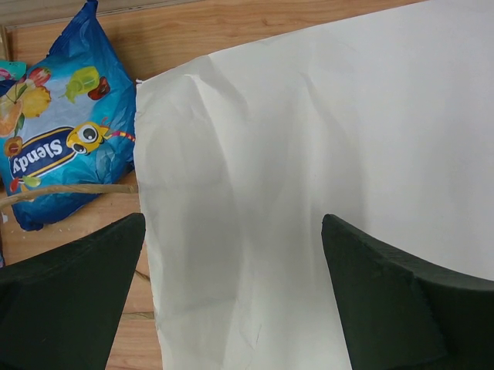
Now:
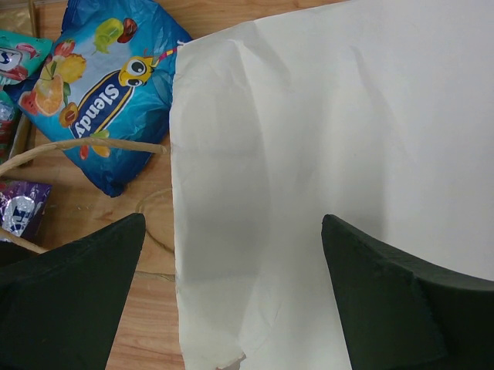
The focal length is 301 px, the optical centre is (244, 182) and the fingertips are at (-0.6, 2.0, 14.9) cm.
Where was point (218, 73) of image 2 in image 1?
[178, 108]
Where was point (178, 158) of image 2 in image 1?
[146, 195]
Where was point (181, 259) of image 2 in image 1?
[159, 294]
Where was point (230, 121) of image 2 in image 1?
[193, 154]
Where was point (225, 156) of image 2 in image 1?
[192, 188]
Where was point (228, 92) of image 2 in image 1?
[189, 126]
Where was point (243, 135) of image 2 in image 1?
[208, 166]
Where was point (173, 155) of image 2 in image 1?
[141, 193]
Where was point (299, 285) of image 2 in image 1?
[277, 304]
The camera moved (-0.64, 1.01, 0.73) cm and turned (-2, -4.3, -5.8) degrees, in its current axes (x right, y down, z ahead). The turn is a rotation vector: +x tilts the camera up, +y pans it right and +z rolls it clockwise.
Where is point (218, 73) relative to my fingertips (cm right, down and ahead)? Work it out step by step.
Same point in image 1: (178, 108)
Lens distortion: small
Corrected for the turn = (178, 108) rotated by (2, 4.3, 5.8) degrees = (209, 93)
Parallax in y = 93 - 73 = 20 px
Pixels from centre = 93 - 182 = -89 px
Depth = (focal length * move down - pixels from centre * move ahead) / parallax = (301 * 1.01 - (-89) * 0.73) / 20 = (304.01 - (-64.97)) / 20 = 368.98 / 20 = 18.4 cm
Right of the camera = (x - centre x) * depth / focal length = (218 - 244) * 18.4 / 301 = -1.6 cm
Down from the camera = (y - centre y) * depth / focal length = (73 - 182) * 18.4 / 301 = -6.7 cm
Offset = (right, down, depth) - fingertips = (-1.6, -6.7, 18.4) - (-0.6, 2.0, 14.9) = (-1.0, -8.7, 3.5) cm
Would closing now pinch that exact spot? no
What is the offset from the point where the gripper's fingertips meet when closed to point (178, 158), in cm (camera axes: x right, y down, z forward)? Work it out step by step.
Same point in image 1: (146, 195)
Lens distortion: small
Corrected for the turn = (146, 195) rotated by (2, 4.3, 5.8) degrees = (170, 176)
Parallax in y = 176 - 158 = 18 px
Pixels from centre = 176 - 182 = -6 px
Depth = (focal length * move down - pixels from centre * move ahead) / parallax = (301 * 1.01 - (-6) * 0.73) / 18 = (304.01 - (-4.38)) / 18 = 308.39 / 18 = 17.1 cm
Right of the camera = (x - centre x) * depth / focal length = (178 - 244) * 17.1 / 301 = -3.7 cm
Down from the camera = (y - centre y) * depth / focal length = (158 - 182) * 17.1 / 301 = -1.4 cm
Offset = (right, down, depth) - fingertips = (-3.7, -1.4, 17.1) - (-0.6, 2.0, 14.9) = (-3.1, -3.4, 2.2) cm
Would closing now pinch that exact spot? no
